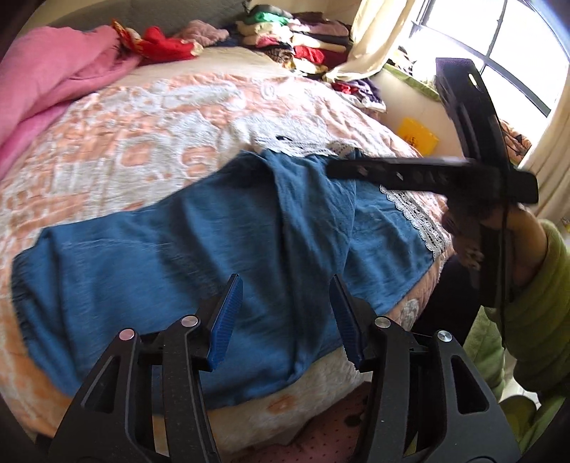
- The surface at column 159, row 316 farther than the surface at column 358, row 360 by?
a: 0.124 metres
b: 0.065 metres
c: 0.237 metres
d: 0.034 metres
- b
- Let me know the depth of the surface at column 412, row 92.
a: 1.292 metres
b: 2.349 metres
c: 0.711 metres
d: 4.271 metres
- a
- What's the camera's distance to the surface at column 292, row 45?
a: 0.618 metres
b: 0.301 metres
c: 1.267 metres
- c
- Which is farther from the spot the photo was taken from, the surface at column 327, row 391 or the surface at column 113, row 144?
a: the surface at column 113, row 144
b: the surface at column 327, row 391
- a
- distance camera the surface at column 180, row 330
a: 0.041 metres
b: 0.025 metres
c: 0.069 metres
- c
